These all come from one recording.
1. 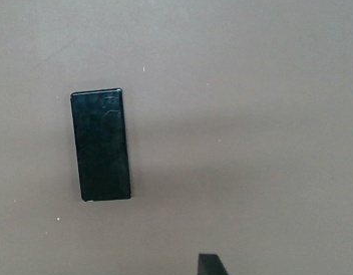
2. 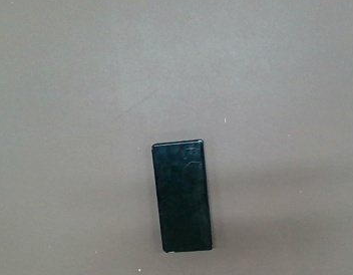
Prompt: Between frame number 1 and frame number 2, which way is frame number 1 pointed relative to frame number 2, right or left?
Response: Right.

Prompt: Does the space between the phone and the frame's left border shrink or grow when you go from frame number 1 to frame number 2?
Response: Grow.

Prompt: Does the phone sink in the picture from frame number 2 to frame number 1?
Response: No.

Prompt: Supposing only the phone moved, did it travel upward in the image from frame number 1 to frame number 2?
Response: No.

